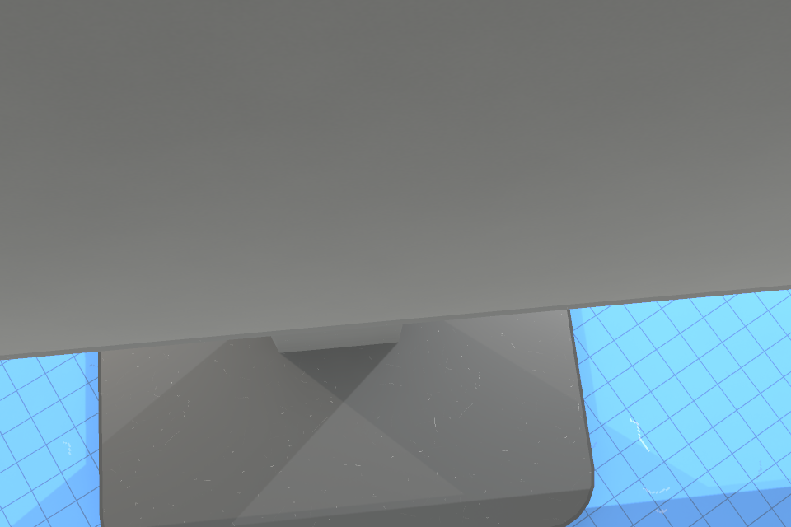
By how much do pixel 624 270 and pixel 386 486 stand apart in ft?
0.559

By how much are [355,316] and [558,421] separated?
146mm

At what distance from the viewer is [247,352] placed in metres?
0.404

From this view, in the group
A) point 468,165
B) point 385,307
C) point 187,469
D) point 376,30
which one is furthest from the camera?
point 187,469

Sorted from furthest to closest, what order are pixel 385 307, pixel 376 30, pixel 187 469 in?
pixel 187 469 > pixel 385 307 > pixel 376 30

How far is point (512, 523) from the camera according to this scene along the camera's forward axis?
389 mm

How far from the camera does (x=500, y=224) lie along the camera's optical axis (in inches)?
8.37

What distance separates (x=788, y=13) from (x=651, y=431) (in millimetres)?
313

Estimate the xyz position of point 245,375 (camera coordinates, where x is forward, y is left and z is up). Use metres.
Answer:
(0.401, 0.068, -0.051)

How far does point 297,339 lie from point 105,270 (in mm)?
167

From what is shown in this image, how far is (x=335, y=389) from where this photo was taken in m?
0.401

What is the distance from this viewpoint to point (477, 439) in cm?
39.8

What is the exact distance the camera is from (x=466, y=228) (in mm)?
213

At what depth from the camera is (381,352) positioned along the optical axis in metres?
0.407

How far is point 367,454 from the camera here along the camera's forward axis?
1.293 ft

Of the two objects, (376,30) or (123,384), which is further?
(123,384)

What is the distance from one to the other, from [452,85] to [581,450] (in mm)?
293

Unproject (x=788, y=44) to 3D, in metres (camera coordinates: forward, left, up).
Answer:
(0.137, -0.061, 0.034)

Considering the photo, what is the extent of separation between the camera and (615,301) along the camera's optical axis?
31.9 centimetres

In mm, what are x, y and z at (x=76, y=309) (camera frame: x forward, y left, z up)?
(251, 91, -13)

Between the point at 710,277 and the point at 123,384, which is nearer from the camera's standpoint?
the point at 710,277

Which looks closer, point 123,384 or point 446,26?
point 446,26

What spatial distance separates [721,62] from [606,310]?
296 millimetres
